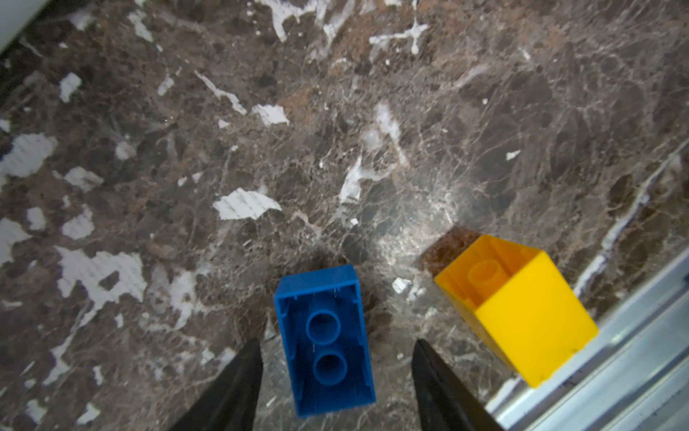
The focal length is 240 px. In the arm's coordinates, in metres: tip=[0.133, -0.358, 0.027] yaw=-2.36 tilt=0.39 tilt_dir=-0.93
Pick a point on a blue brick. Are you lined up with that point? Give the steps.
Blue brick: pixel (324, 336)
Where the gripper would land: (333, 355)
Offset right in the image ≈ -0.004 m
Offset up in the image ≈ 0.006 m
Image right, in the arm's axes = (cos(yaw), sin(yaw)) = (cos(-2.36), sin(-2.36)) = (-0.710, -0.704)
Image up, in the arm's axes = (-sin(yaw), cos(yaw)) = (0.704, -0.710)
Move = offset right × image right + offset up × image up = -0.004 × (-0.710, -0.704) + 0.006 × (0.704, -0.710) = (0.007, -0.001) m
New position = tip + move = (0.133, -0.358) + (0.007, -0.001) = (0.140, -0.359) m
Length of the move = √(0.007² + (-0.001)²) = 0.007 m
Lined up (within 0.02 m)? 0.007 < 0.02, so yes
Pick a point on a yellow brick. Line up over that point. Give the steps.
Yellow brick: pixel (522, 310)
Where the gripper would land: (333, 355)
Offset right in the image ≈ 0.066 m
Offset up in the image ≈ 0.020 m
Image right, in the arm's axes = (cos(yaw), sin(yaw)) = (cos(-2.36), sin(-2.36)) = (-0.710, -0.704)
Image up, in the arm's axes = (-sin(yaw), cos(yaw)) = (0.704, -0.710)
Move = offset right × image right + offset up × image up = 0.066 × (-0.710, -0.704) + 0.020 × (0.704, -0.710) = (-0.033, -0.061) m
New position = tip + move = (0.133, -0.358) + (-0.033, -0.061) = (0.100, -0.419) m
Length of the move = √((-0.033)² + (-0.061)²) = 0.069 m
Lined up to begin with (within 0.02 m)? 0.069 ≥ 0.02, so no
